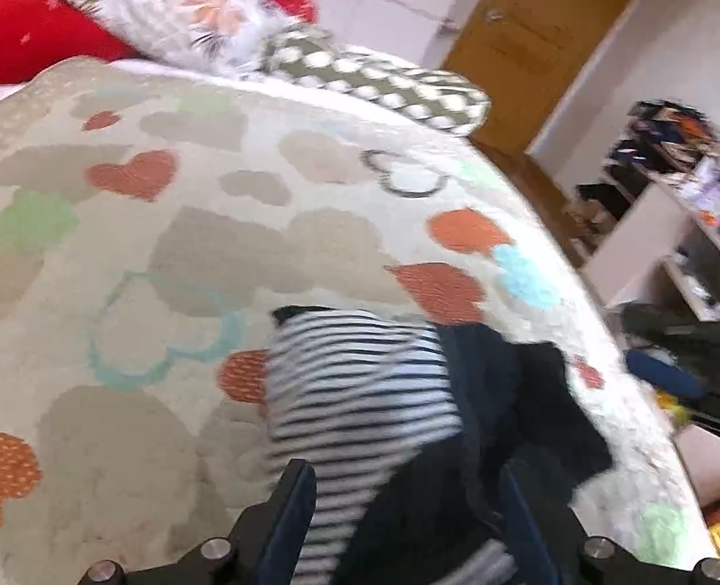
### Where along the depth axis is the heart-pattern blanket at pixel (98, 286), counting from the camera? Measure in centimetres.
22.5cm.

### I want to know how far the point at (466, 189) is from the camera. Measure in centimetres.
Roughly 51.9cm.

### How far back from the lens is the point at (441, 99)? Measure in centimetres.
68.1cm, roughly.

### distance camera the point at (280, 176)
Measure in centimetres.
Estimated at 38.9cm.

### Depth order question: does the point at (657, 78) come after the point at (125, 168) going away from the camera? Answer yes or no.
yes

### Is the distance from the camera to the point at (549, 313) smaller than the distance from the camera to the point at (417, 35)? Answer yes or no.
yes

